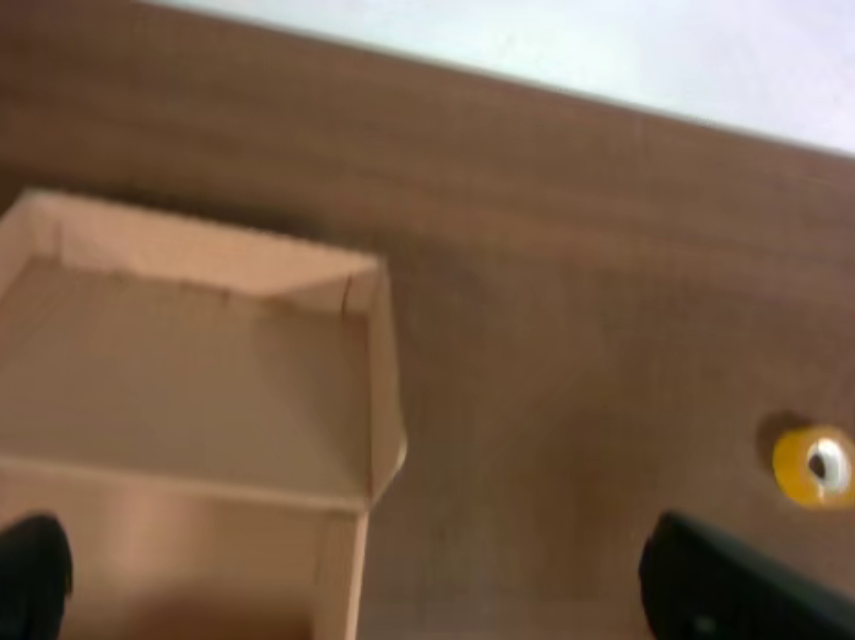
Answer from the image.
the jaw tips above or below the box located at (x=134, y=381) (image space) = Below.
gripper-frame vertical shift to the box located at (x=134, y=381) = 0.079 m down.
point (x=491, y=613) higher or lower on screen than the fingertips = Lower.
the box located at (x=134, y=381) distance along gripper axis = 0.181 m.
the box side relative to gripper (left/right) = Left.
